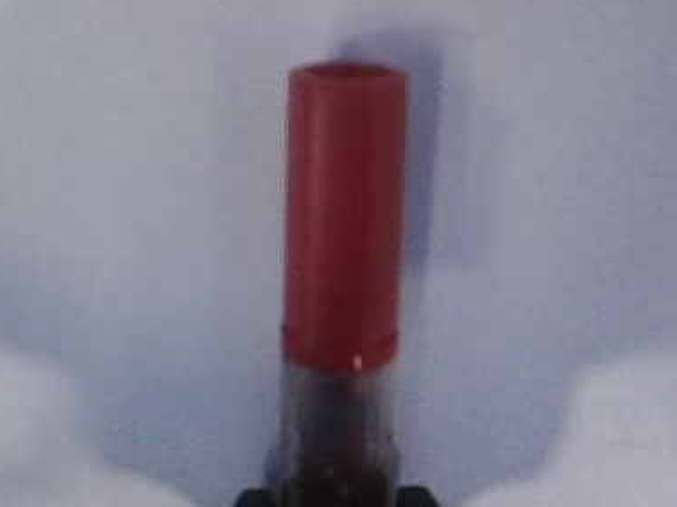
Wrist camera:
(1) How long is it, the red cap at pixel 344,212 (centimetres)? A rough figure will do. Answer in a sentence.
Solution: From one end to the other, the red cap at pixel 344,212 is roughly 3 cm.
